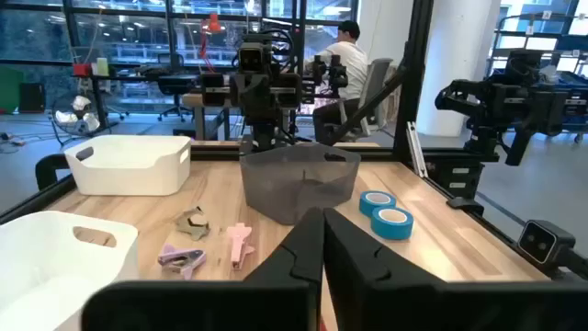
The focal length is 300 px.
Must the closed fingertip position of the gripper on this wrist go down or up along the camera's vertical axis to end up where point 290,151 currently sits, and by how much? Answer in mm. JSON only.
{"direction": "up", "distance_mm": 54}

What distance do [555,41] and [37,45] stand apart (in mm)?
6824

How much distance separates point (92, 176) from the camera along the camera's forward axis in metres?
0.524

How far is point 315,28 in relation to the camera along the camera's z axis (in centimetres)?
402.6

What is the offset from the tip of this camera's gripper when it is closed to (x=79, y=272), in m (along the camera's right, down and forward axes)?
(-0.240, 0.091, 0.203)

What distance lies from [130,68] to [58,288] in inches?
176.86

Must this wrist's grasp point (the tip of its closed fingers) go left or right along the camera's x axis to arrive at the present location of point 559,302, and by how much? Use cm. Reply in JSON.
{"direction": "right", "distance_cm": 2.2}

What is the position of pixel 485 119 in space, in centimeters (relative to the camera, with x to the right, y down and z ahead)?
(49.8, -12.8, 77.6)

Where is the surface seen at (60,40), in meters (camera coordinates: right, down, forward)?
(-3.144, -1.704, 3.924)

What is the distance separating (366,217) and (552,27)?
4.925 metres

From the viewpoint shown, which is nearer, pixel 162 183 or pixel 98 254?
pixel 98 254

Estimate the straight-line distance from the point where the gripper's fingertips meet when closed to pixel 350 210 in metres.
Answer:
0.428

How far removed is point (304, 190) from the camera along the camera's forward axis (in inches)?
17.93

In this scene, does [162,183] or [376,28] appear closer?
[162,183]

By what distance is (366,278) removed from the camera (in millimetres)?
61

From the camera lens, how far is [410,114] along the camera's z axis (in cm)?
75.7

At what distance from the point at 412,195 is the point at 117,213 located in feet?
1.766

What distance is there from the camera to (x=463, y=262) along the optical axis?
0.393 meters

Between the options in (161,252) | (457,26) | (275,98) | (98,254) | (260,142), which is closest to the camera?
(98,254)

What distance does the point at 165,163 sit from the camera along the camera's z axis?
52.7 cm

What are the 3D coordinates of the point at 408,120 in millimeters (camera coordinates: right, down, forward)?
(289, -123, 763)

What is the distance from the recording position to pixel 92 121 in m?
3.984

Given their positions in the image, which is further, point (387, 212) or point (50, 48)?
point (50, 48)

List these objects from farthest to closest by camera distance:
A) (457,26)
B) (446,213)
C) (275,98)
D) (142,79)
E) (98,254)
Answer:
(142,79) > (457,26) > (275,98) > (446,213) > (98,254)

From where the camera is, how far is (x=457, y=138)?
4088 mm

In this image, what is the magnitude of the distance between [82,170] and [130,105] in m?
4.419

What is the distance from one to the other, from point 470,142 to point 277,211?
2.164 feet
